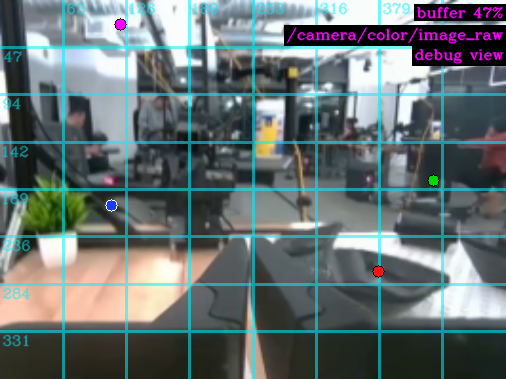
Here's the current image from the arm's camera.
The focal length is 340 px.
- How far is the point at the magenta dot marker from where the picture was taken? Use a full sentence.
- Looking through the camera, the point at the magenta dot marker is about 5.11m away.
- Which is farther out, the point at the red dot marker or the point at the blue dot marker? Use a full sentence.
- Comparing the point at the blue dot marker and the point at the red dot marker, the more distant object is the point at the blue dot marker.
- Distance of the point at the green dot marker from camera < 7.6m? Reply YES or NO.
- YES
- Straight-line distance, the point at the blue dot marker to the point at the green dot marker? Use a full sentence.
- Going straight from the point at the blue dot marker to the point at the green dot marker covers 4.70m.
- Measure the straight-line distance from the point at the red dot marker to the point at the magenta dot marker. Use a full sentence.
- The real-world distance between the point at the red dot marker and the point at the magenta dot marker is approximately 5.92m.
